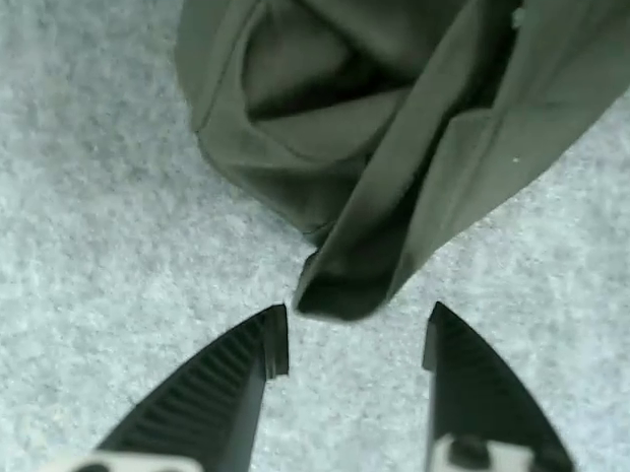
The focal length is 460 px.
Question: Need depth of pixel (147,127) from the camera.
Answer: 0.156 meters

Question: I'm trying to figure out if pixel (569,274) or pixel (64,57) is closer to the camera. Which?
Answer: pixel (64,57)

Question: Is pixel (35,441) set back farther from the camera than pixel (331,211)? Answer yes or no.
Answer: yes

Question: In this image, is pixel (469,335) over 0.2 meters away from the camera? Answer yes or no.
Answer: no

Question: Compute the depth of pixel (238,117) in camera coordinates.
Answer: 0.137 meters

